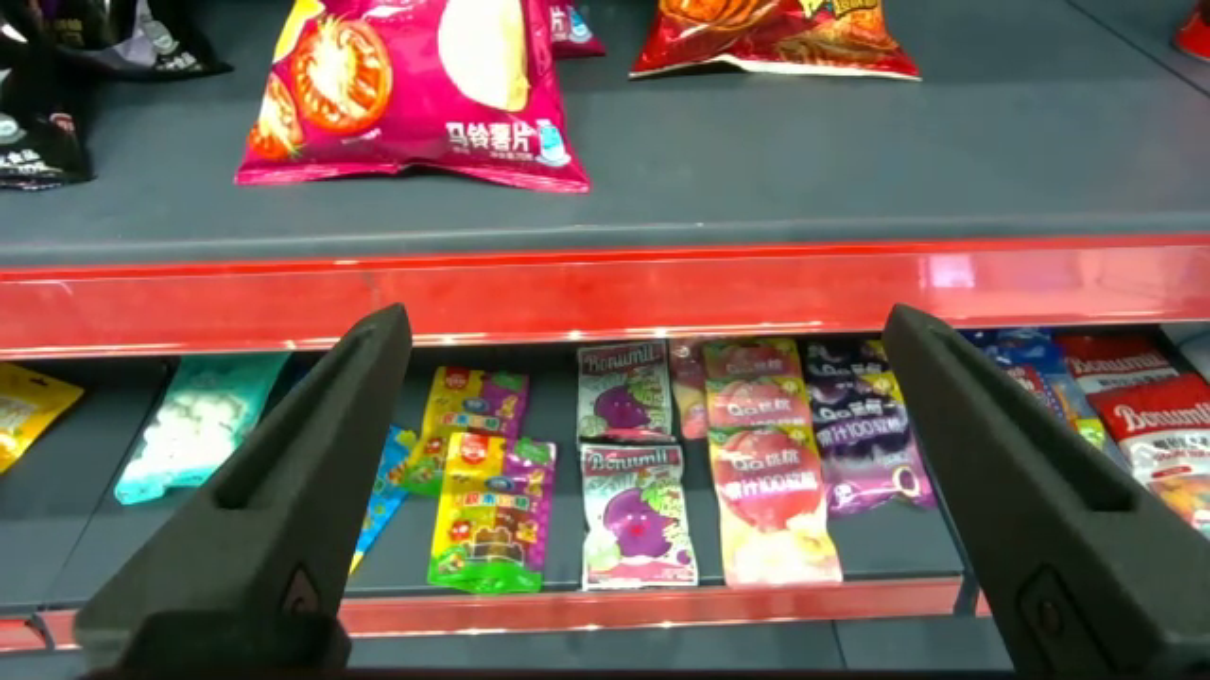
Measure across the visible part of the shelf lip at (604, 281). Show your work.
Physical size ≈ 3.9 cm
Opposite edges: (603, 249), (606, 338)
Apparent size = √((606 − 603)² + (338 − 249)²) = 89 px
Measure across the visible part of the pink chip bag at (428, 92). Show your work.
Physical size ≈ 14.1 cm
Opposite edges: (267, 89), (560, 96)
Apparent size = √((560 − 267)² + (96 − 89)²) = 293 px
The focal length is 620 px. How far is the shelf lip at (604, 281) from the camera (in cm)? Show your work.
Depth = focal length × physical size / apparent size = 620 × 3.9 / 89 = 27.2 cm
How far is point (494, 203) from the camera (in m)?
0.282
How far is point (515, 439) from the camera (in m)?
0.692
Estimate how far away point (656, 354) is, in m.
0.738
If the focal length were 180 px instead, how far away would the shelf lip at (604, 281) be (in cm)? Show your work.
Depth = focal length × physical size / apparent size = 180 × 3.9 / 89 = 7.9 cm
